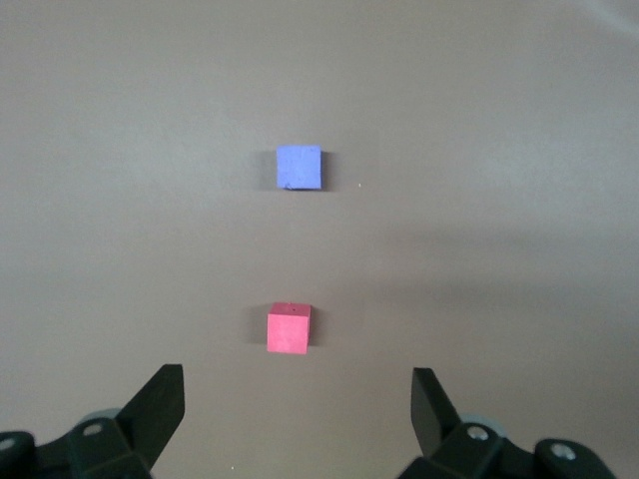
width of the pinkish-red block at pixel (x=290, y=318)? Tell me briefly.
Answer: About 2.4 inches, judging by the image.
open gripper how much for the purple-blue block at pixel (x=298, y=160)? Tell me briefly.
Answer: Somewhere near 2.4 inches.
